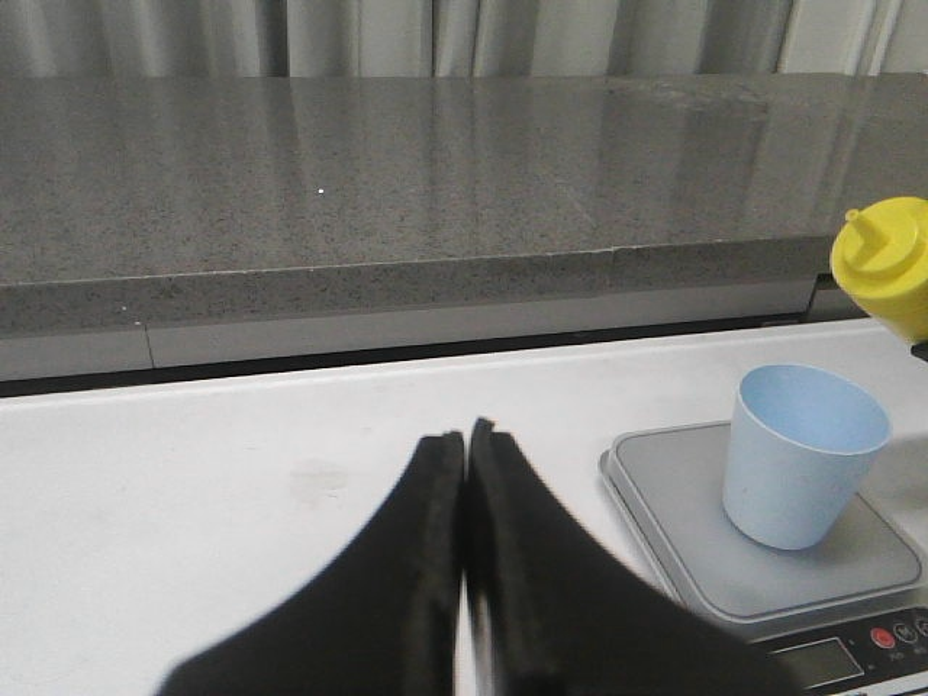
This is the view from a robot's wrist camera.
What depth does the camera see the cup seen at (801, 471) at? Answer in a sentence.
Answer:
From the lens, the cup seen at (801, 471) is about 35.6 cm away.
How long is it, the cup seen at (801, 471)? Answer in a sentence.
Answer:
Taking its longest dimension, the cup seen at (801, 471) measures about 10.1 cm.
